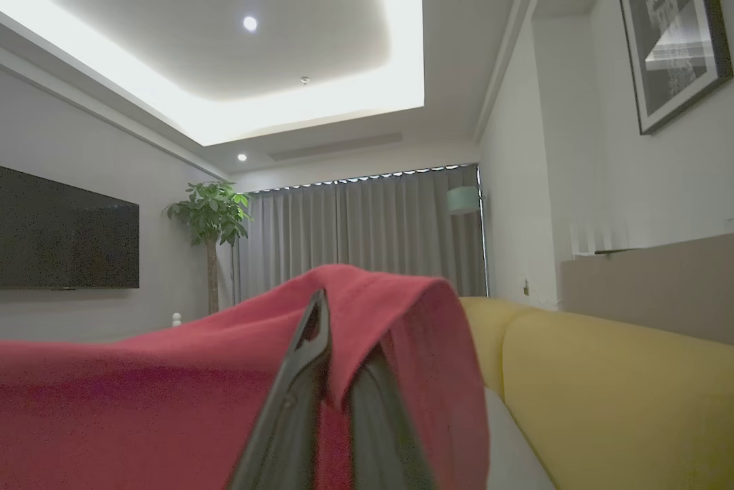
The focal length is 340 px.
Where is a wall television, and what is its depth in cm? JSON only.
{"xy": [43, 228], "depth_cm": 205.9}
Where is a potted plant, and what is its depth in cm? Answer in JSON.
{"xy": [211, 218], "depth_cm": 331.8}
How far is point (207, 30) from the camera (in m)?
2.246
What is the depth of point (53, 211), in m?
2.129
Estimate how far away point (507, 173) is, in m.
2.397
